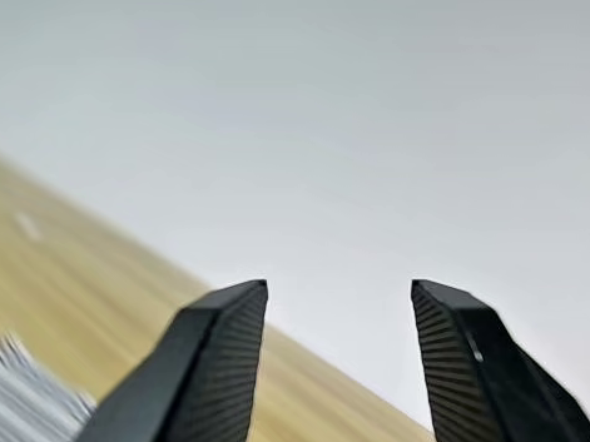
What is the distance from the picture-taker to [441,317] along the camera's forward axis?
0.239 feet

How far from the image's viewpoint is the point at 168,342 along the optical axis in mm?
65

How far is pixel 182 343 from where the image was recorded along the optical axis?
6.4 centimetres

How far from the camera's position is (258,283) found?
9.3 centimetres

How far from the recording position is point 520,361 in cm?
6.0

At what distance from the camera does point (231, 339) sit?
72 millimetres

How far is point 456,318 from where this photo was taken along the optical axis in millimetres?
68

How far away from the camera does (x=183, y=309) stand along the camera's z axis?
7.3 cm

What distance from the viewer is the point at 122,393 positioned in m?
0.057
